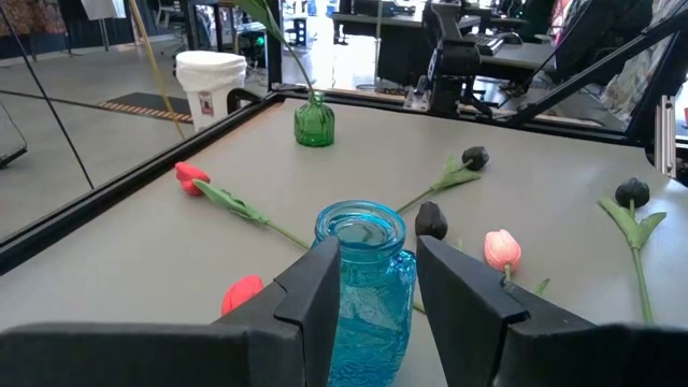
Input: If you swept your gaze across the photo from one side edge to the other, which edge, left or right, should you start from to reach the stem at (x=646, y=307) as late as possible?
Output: Left
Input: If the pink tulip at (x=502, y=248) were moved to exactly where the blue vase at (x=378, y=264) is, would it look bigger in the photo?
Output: Yes
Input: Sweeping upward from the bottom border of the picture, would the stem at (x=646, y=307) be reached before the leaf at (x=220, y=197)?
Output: Yes
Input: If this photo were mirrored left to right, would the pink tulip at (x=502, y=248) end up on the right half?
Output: No
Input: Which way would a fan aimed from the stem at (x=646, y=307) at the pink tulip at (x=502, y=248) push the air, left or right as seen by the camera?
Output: Left
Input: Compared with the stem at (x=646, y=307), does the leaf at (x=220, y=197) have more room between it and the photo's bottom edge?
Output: Yes
